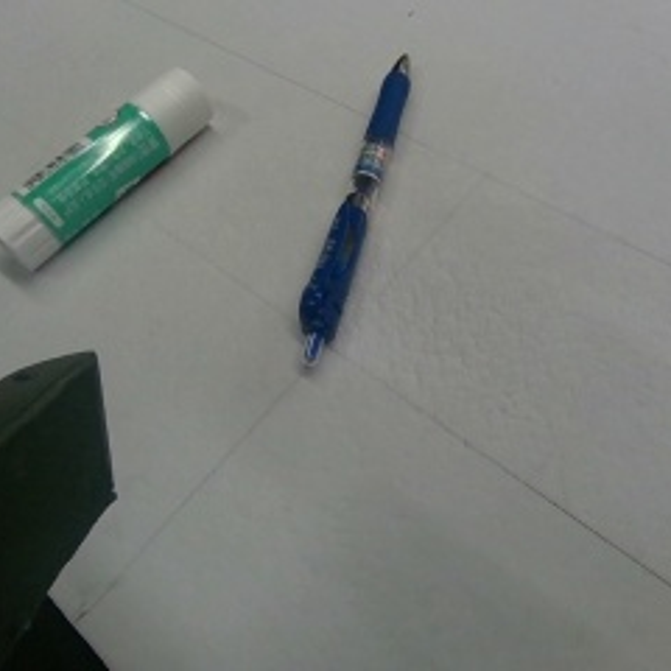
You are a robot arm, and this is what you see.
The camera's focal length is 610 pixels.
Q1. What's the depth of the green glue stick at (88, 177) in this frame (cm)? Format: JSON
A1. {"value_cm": 22.2}

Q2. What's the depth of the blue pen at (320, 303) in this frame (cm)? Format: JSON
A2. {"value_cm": 19.5}

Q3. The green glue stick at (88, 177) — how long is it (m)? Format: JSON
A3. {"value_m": 0.095}

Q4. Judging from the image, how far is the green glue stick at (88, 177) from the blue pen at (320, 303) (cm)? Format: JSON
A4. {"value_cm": 10.2}

